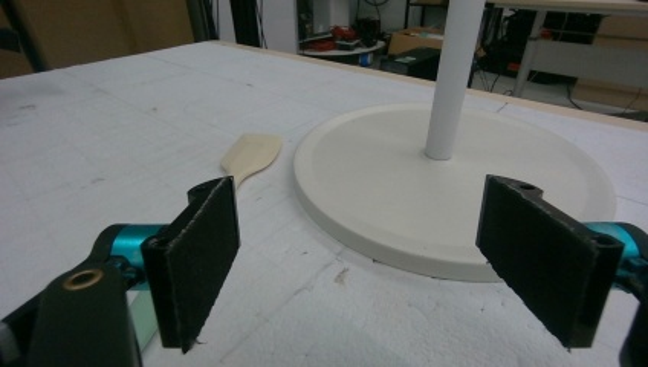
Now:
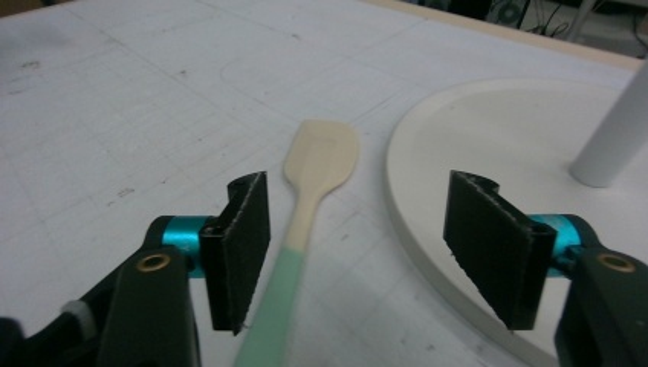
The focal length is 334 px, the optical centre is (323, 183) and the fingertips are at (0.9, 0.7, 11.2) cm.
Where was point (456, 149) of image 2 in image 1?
[350, 145]
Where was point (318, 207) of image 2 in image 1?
[242, 183]
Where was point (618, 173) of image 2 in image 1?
[450, 146]
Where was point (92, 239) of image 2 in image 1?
[66, 207]
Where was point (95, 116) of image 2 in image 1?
[78, 137]
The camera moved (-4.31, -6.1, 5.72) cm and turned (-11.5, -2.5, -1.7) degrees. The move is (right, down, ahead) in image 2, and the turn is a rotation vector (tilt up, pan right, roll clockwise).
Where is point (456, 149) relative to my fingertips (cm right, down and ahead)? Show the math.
Match in image 1: (350, 145)
Lens distortion: small
With the camera's turn undone = (350, 145) rotated by (11.5, 2.5, 1.7) degrees = (369, 75)
Parallax in x = 369 - 456 = -87 px
Pixels from centre = 369 - 323 = 46 px
Depth = (focal length * move right - pixels from centre * move ahead) / parallax = (334 * (-4.31) - 46 * 5.72) / (-87) = (-1439.54 - 263.12) / (-87) = -1702.66 / (-87) = 19.6 cm
Right of the camera = (x - centre x) * depth / focal length = (456 - 323) * 19.6 / 334 = 7.8 cm
Down from the camera = (y - centre y) * depth / focal length = (149 - 183) * 19.6 / 334 = -2.0 cm
From the fingertips = (right, down, depth) - fingertips = (7.8, -2.0, 19.6) - (0.9, 0.7, 11.2) = (6.9, -2.7, 8.4) cm
Between the fingers? no
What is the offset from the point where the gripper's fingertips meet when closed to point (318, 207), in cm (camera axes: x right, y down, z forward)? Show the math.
Match in image 1: (242, 183)
Lens distortion: small
With the camera's turn undone = (242, 183) rotated by (11.5, 2.5, 1.7) degrees = (257, 113)
Parallax in y = 113 - 207 = -94 px
Pixels from centre = 113 - 183 = -70 px
Depth = (focal length * move down - pixels from centre * move ahead) / parallax = (334 * (-6.1) - (-70) * 5.72) / (-94) = (-2037.4 - (-400.4)) / (-94) = -1637 / (-94) = 17.4 cm
Right of the camera = (x - centre x) * depth / focal length = (318 - 323) * 17.4 / 334 = -0.3 cm
Down from the camera = (y - centre y) * depth / focal length = (207 - 183) * 17.4 / 334 = 1.3 cm
From the fingertips = (right, down, depth) - fingertips = (-0.3, 1.3, 17.4) - (0.9, 0.7, 11.2) = (-1.2, 0.6, 6.2) cm
Between the fingers? no
